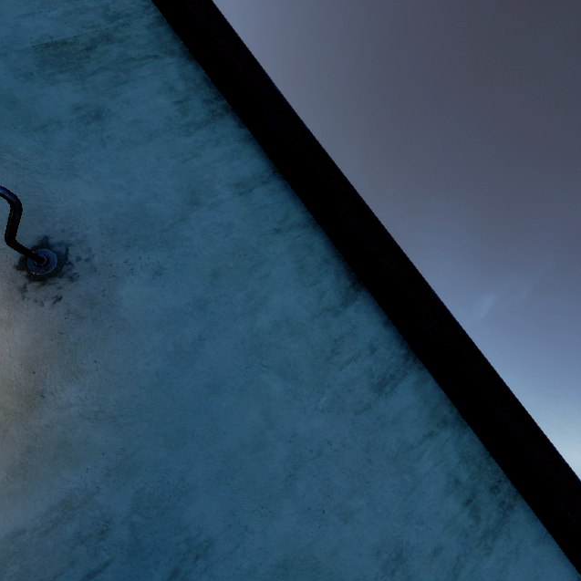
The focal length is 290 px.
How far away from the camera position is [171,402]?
1.22m

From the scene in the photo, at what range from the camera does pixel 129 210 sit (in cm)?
140

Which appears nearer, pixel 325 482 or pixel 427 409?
pixel 325 482

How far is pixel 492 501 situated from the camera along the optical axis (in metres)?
1.39

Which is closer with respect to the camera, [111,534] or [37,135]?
[111,534]

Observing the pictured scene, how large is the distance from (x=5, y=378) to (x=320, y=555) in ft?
4.67

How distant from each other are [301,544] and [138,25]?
9.10 feet

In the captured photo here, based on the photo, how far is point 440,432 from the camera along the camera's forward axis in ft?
4.67

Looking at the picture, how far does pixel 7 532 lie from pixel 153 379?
0.65m

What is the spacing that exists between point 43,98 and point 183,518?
6.68ft

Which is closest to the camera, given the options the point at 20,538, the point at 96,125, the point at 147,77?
the point at 20,538

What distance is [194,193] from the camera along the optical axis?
1.49m

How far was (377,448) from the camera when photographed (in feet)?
4.40

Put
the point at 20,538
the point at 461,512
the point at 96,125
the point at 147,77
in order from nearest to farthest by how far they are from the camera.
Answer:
1. the point at 20,538
2. the point at 461,512
3. the point at 96,125
4. the point at 147,77

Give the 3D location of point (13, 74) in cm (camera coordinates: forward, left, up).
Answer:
(146, 138, 108)

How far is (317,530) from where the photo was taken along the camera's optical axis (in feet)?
3.96

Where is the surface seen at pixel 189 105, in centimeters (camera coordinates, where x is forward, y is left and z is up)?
(162, 56, 103)

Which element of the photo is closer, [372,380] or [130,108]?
[372,380]

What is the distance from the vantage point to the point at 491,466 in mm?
1429

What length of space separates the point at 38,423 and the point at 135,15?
2.20m

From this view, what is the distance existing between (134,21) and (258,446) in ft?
7.87

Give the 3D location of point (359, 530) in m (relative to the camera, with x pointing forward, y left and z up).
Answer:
(1.24, -0.29, -1.02)

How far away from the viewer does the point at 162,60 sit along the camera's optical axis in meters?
1.67
